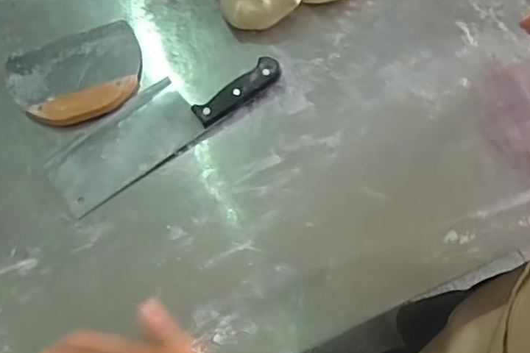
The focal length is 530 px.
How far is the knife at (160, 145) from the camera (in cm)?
59.4
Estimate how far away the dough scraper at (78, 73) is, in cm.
60.8
